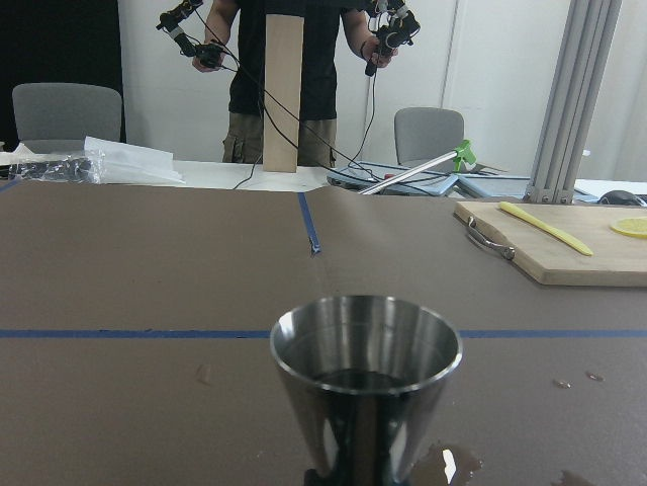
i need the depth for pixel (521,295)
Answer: 0.432 meters.
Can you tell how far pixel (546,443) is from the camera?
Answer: 0.258 meters.
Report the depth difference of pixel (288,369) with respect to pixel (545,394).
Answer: -0.136 meters.
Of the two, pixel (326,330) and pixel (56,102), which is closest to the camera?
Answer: Pixel (326,330).
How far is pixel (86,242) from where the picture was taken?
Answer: 0.476 meters.
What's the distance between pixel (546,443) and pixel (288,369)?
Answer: 0.178 meters.
